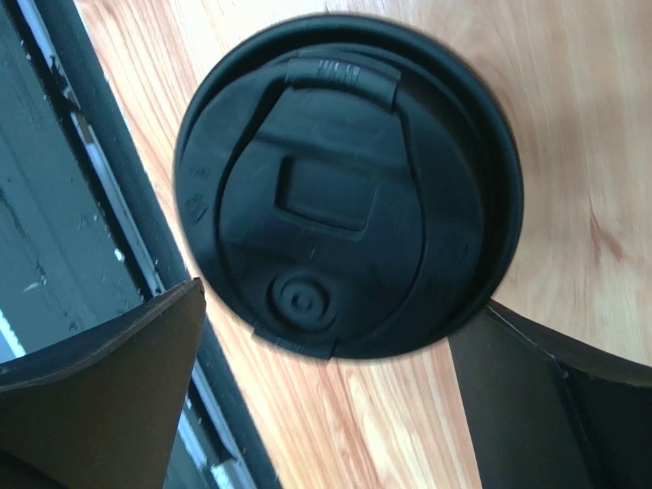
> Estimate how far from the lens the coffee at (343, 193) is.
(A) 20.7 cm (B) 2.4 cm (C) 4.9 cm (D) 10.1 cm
D
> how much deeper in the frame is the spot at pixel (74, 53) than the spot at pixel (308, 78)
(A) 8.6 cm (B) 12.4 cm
B
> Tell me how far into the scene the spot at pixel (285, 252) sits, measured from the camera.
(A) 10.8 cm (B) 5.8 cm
A
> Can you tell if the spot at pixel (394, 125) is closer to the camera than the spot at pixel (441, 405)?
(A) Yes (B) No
A
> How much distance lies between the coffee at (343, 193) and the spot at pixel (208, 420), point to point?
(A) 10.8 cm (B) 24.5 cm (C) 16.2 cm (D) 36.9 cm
B
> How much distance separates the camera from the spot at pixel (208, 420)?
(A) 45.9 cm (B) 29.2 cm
B
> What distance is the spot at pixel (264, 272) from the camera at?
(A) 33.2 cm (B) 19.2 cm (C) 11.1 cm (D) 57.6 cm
C
